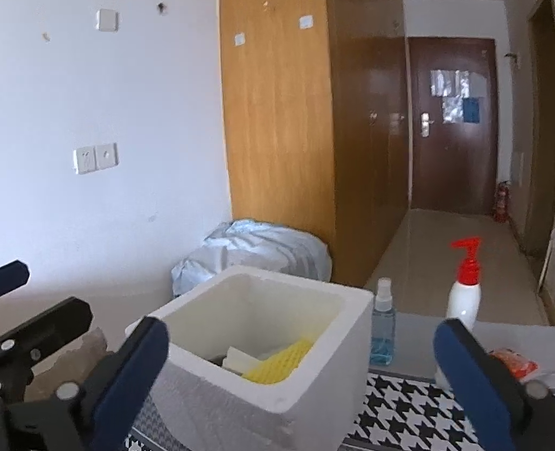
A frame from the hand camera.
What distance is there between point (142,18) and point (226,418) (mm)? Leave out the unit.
1409
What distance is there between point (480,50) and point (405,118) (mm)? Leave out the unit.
1228
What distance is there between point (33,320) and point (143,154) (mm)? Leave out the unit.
1247
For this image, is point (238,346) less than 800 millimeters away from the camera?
Yes
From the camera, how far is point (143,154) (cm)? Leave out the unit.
123.2
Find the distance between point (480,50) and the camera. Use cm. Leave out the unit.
272.8
